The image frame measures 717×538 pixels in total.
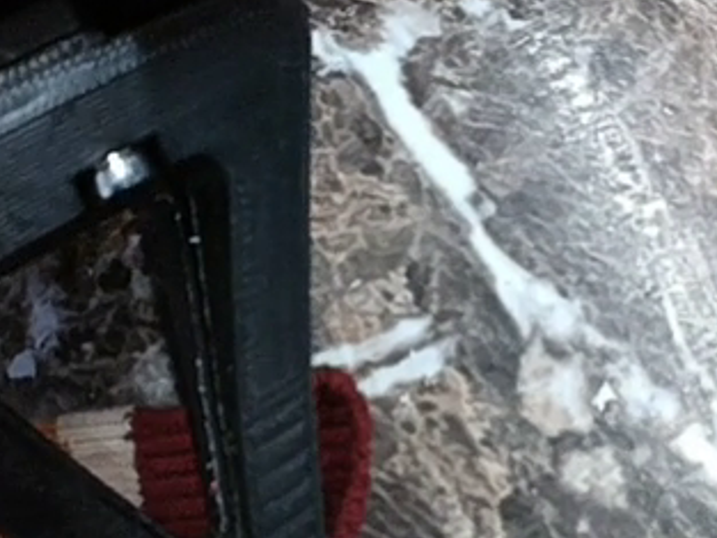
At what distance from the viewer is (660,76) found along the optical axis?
0.404 feet

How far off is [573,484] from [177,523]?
6.0 cm

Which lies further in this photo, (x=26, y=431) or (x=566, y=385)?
(x=566, y=385)

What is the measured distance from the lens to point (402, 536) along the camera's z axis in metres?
0.111

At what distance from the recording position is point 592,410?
4.38 inches

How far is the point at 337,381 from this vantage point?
110mm

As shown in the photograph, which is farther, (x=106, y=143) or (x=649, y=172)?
(x=649, y=172)

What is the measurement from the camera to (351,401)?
0.109 m

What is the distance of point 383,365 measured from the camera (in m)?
0.117

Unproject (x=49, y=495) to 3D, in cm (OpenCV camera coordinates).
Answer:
(-3.1, 2.2, 7.2)

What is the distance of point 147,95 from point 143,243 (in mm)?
51

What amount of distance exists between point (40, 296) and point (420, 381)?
0.067 m

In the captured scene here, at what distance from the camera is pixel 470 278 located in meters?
0.119

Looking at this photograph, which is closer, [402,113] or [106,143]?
[106,143]

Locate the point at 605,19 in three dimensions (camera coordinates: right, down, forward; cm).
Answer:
(4.2, -4.4, 12.7)

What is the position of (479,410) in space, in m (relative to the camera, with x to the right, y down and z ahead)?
(0.018, 0.021, 0.114)

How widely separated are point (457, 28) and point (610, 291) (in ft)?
0.169

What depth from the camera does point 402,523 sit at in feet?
0.365

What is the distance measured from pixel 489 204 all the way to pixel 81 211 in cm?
6.9

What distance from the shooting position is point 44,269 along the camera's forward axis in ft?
0.426
